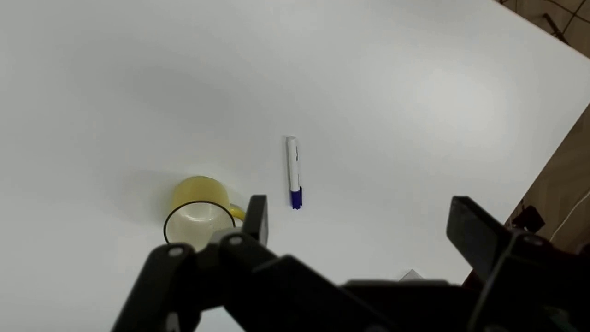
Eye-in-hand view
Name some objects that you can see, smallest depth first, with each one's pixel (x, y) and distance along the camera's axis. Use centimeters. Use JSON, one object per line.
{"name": "yellow mug", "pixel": [201, 207], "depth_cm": 54.2}
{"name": "white marker pen", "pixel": [296, 190], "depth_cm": 57.0}

